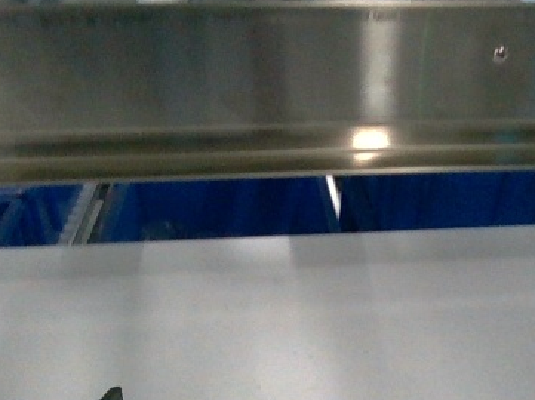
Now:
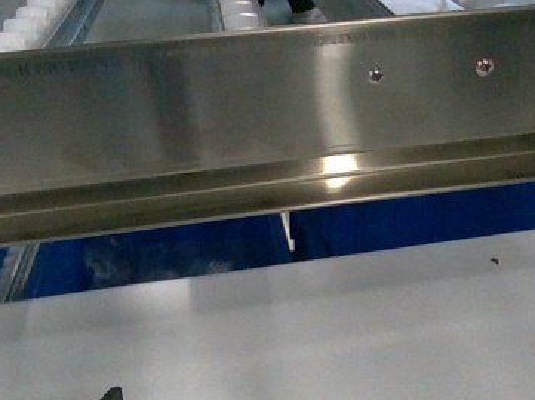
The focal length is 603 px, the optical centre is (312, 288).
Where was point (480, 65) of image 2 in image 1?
out of view
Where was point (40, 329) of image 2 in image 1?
[154, 267]
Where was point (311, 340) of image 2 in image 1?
[404, 297]
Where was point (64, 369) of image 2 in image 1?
[178, 302]
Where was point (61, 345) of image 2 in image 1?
[174, 282]
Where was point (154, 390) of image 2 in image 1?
[262, 327]
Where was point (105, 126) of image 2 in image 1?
[259, 76]
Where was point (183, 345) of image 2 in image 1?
[286, 292]
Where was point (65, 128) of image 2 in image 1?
[225, 74]
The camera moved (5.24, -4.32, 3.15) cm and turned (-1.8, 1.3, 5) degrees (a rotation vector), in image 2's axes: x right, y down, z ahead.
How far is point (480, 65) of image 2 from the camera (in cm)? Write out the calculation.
Match in image 1: out of view, so can't triangulate
Depth by eye ≈ 30.2 cm
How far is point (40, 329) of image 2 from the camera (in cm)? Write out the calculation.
Match in image 1: (154, 267)
Lens distortion: small
Corrected for the turn = (154, 267) rotated by (1.8, -1.3, -5) degrees = (137, 262)
Disparity in x = 137 - 40 = 97 px
Pixels from centre = 137 - 312 = -175 px
Depth = (focal length · move right - pixels from centre · move ahead) / disparity = (603 · 5.24 - (-175) · 3.15) / 97 = (3159.72 - (-551.25)) / 97 = 3710.97 / 97 = 38.3 cm
